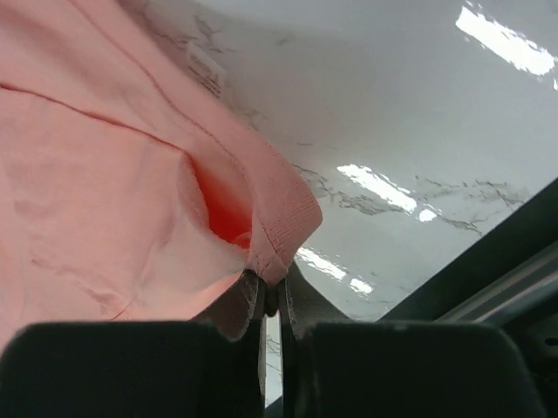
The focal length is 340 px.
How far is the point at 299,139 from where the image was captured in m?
0.18

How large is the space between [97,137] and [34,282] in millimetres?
229

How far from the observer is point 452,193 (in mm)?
166

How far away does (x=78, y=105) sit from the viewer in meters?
0.21

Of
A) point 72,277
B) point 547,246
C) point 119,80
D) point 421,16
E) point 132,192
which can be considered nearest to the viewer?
point 421,16

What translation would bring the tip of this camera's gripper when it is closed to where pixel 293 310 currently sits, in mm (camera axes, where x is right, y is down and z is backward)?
(6, 4, 67)

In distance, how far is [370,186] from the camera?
178 mm

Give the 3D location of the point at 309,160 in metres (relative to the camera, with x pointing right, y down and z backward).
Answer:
(0.017, -0.026, -0.181)

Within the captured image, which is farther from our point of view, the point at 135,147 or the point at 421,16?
the point at 135,147

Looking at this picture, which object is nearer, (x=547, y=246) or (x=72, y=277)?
(x=547, y=246)

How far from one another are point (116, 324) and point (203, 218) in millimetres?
177

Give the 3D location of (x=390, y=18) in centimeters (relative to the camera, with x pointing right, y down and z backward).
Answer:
(4.5, -7.7, -13.6)

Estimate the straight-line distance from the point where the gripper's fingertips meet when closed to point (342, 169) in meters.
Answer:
0.06

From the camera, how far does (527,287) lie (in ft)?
0.58

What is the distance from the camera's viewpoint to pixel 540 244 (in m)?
0.17

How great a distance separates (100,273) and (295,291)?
0.26 m

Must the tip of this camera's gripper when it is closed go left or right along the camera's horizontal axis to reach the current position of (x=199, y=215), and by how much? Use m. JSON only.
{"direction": "left", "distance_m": 0.046}

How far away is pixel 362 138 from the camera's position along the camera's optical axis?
166 mm

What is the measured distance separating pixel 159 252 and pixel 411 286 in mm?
176

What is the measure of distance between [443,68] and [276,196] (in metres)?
0.09

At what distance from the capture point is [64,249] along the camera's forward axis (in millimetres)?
301

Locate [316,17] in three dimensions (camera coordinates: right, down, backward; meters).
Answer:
(0.016, -0.082, -0.145)

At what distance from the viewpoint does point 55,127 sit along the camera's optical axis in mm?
228

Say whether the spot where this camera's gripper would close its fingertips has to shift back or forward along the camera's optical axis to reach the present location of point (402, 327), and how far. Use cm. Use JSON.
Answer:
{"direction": "back", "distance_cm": 11.6}

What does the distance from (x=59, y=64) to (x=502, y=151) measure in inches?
9.35

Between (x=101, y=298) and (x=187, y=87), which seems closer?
(x=187, y=87)

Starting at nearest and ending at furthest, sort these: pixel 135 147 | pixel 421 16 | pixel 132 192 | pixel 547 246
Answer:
pixel 421 16 → pixel 547 246 → pixel 135 147 → pixel 132 192
